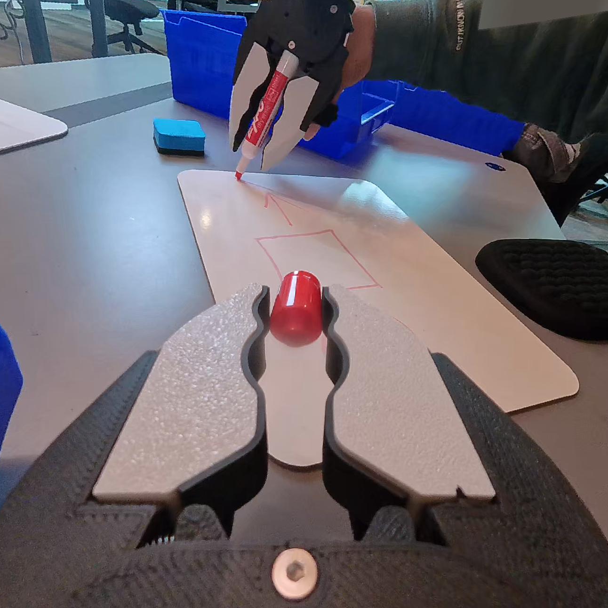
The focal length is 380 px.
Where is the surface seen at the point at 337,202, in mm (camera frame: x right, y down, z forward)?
(34, -106, 404)

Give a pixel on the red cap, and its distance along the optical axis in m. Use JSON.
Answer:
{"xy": [295, 306], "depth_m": 0.123}

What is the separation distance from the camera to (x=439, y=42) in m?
0.36

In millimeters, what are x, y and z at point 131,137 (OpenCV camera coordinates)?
(-191, -183, 422)

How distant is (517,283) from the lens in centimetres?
32.3

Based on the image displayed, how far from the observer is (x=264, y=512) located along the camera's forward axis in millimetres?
155

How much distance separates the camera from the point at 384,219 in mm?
395

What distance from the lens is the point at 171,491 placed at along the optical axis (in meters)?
0.06

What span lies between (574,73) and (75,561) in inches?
18.74

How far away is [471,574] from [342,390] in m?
0.04

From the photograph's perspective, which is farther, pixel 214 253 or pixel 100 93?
pixel 100 93

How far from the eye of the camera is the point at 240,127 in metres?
0.37

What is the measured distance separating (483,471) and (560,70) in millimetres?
424

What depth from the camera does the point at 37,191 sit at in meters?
0.30

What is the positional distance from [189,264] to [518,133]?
79.0 cm

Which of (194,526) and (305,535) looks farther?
(305,535)

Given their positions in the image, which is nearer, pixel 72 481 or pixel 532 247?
pixel 72 481

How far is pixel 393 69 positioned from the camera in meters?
0.39
